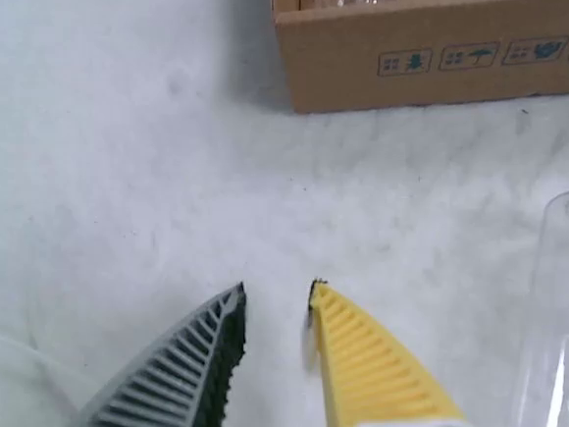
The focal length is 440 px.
Estimate depth: point (363, 248). [millimeters] Roughly 167 millimeters
Estimate depth: point (57, 303). [millimeters] Roughly 183 millimeters
Depth reading at point (448, 343)? [millimeters] Roughly 150 millimeters
Of the two, point (258, 178) and point (374, 293), which is closest to the camera? Point (374, 293)
How much more depth does point (96, 171) have than point (450, 42)? [millimeters] Roughly 52 millimeters
How far do you reckon point (96, 171) is from point (258, 178)? [millimeters] Roughly 78 millimeters
